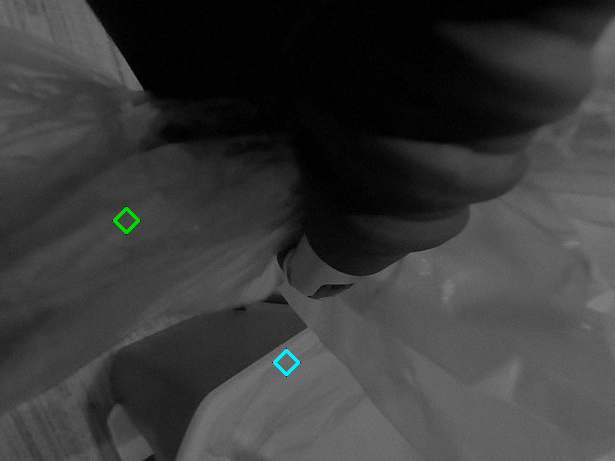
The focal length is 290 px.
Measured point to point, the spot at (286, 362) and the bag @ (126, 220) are 222 millimeters apart.
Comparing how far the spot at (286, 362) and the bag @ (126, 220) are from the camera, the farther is the spot at (286, 362).
